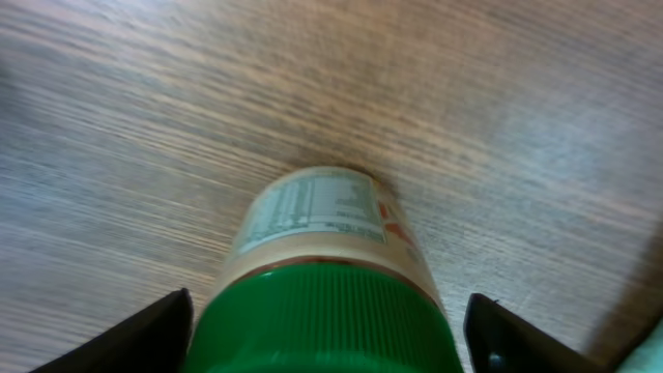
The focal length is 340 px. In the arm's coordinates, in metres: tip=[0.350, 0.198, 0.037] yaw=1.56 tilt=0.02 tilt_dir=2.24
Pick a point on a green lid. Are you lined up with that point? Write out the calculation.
Green lid: at (309, 317)
Going straight down, the gripper lands at: (326, 220)
Gap right in the picture ≈ -0.003 m
Gap up in the picture ≈ 0.026 m, after correcting for the viewing angle (in raw pixels, the point is below the landing spot)
Picture right, in the arm's axes = (cos(yaw), sin(yaw)) = (cos(1.56), sin(1.56)) = (0.011, 1.000)
Picture up, in the arm's axes = (-sin(yaw), cos(yaw)) = (-1.000, 0.011)
Move = gap right · picture right + gap up · picture up = -0.003 · (0.011, 1.000) + 0.026 · (-1.000, 0.011) = (-0.026, -0.003) m
Target = tip + move = (0.350, 0.198) + (-0.026, -0.003) = (0.324, 0.195) m
Length of the move = √((-0.026)² + (-0.003)²) = 0.026 m
Lined up (within 0.02 m)? 0.026 ≥ 0.02, so no
